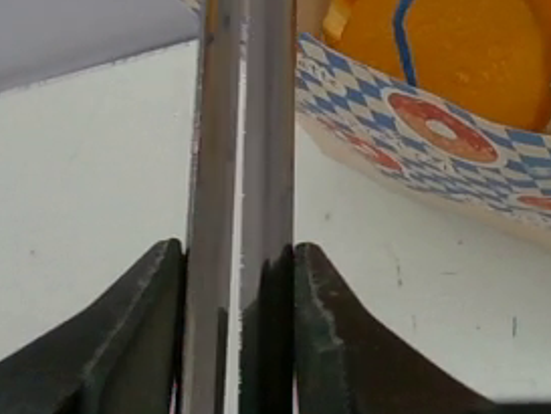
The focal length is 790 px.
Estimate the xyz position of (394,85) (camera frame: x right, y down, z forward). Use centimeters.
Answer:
(4.3, -4.4, 28.3)

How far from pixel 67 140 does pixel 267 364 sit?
61.3 cm

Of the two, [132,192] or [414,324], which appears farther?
[132,192]

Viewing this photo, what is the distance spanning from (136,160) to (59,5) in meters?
0.147

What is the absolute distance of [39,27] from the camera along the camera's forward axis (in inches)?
27.07

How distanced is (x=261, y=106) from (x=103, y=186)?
0.549m

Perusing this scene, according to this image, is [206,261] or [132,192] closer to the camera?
[206,261]

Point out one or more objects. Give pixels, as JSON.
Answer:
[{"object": "round bun", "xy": [469, 41]}]

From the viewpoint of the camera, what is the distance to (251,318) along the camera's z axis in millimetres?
130

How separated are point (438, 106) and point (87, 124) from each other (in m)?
0.484

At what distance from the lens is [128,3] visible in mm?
662

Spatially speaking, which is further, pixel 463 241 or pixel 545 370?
pixel 463 241

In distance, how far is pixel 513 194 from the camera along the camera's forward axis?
0.334 m

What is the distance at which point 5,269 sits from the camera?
0.682 meters

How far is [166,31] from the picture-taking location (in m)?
0.700

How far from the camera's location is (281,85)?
145 mm

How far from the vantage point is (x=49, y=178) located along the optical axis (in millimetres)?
698

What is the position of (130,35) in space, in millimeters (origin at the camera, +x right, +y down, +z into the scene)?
(-130, -154, 701)
